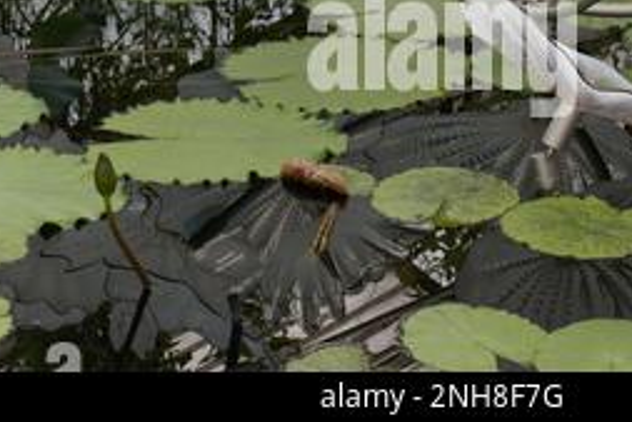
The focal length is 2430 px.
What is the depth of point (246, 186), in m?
3.531
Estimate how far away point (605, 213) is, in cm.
342.5
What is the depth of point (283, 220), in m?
3.448
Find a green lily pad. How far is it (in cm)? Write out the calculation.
Location: (213, 141)
Edge pixels: (91, 148), (343, 138)
Size in the image = sqrt((343 - 91)^2 + (148 - 138)^2) = 252 px
Actual size: about 37.5 cm
Depth = focal length * actual size / size in the image = 2430 * 37.5 / 252 = 361.6 cm
